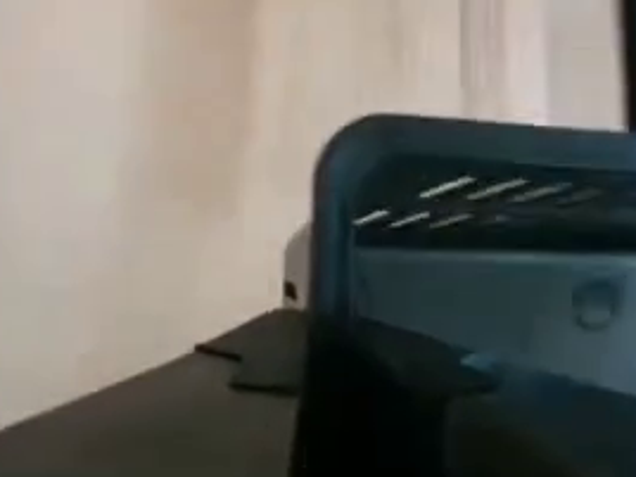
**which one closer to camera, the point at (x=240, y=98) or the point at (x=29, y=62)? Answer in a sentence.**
Of the point at (x=29, y=62) and the point at (x=240, y=98), the one nearer the lens is the point at (x=29, y=62).

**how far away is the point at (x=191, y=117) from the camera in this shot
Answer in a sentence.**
Measured from the camera, the point at (x=191, y=117) is 336 millimetres away.

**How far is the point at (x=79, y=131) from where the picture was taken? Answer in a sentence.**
The picture puts the point at (x=79, y=131) at a depth of 309 millimetres.

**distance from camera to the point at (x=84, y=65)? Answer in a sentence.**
The distance between the camera and the point at (x=84, y=65) comes out to 317 millimetres.

